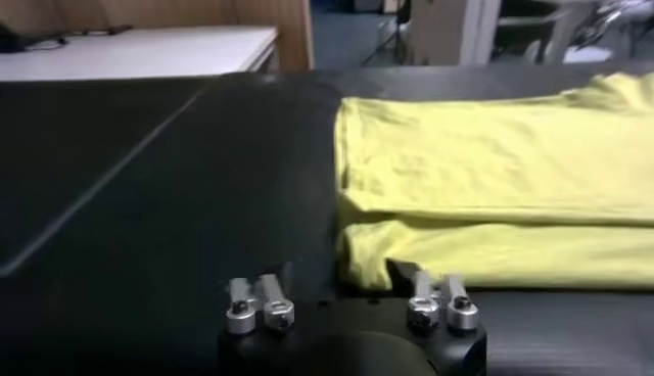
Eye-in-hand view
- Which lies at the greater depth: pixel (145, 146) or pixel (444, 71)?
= pixel (444, 71)
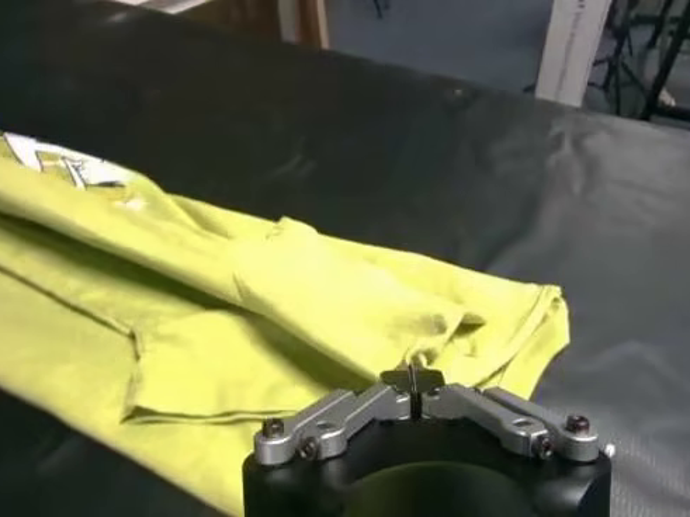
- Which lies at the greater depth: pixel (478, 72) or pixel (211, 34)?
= pixel (478, 72)
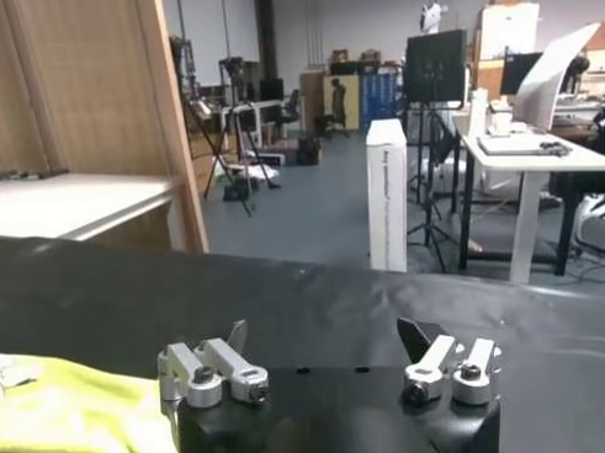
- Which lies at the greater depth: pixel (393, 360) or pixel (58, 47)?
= pixel (58, 47)
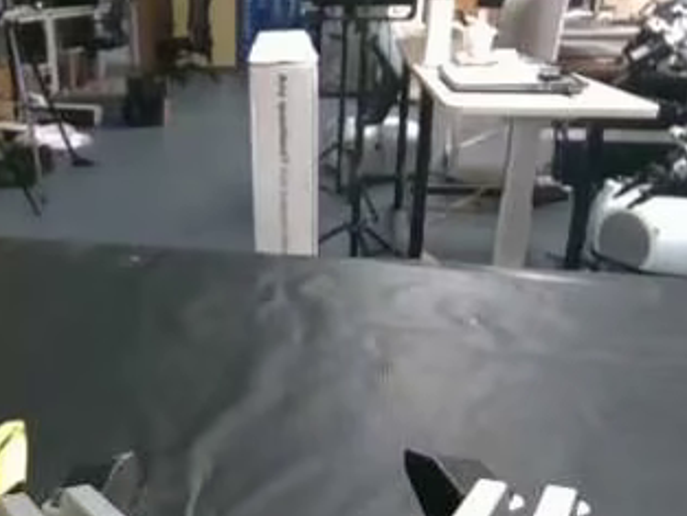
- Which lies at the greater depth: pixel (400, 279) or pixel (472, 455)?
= pixel (400, 279)
